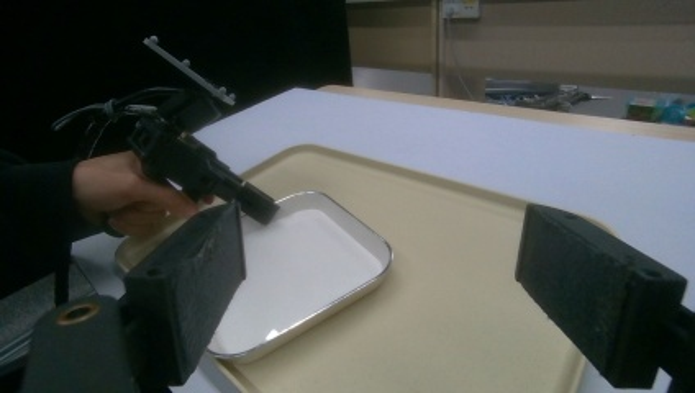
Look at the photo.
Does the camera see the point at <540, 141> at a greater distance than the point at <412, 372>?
yes
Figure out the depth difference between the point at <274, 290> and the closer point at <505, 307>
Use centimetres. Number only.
4
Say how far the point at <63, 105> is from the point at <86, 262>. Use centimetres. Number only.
47
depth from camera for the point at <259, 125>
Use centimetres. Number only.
63
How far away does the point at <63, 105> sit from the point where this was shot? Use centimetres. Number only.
67
